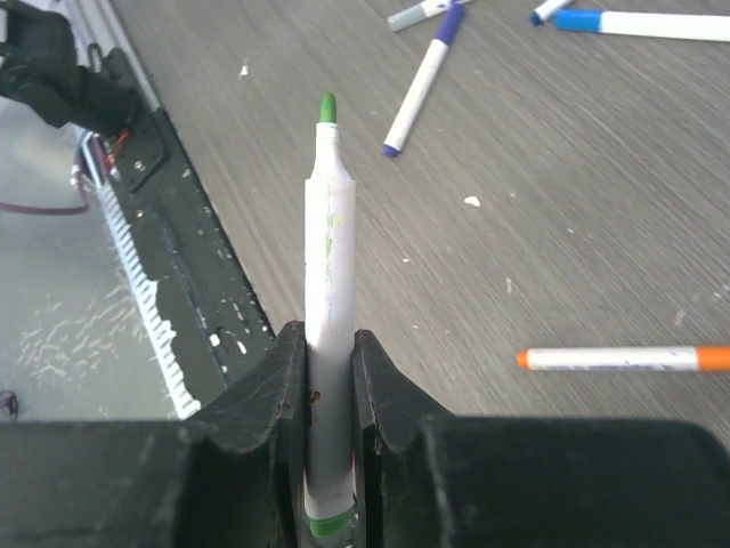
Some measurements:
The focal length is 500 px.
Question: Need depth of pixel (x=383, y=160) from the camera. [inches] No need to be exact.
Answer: About 15 inches from the camera.

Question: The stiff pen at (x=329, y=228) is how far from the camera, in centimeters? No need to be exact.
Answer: The stiff pen at (x=329, y=228) sits about 12 centimeters away.

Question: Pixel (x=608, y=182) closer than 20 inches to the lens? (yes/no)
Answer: Yes

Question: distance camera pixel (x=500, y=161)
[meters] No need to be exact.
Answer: That's 0.35 meters.

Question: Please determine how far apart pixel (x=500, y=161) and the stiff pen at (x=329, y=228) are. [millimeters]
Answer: The distance is about 260 millimeters.

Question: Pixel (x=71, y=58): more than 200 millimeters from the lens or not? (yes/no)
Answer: Yes

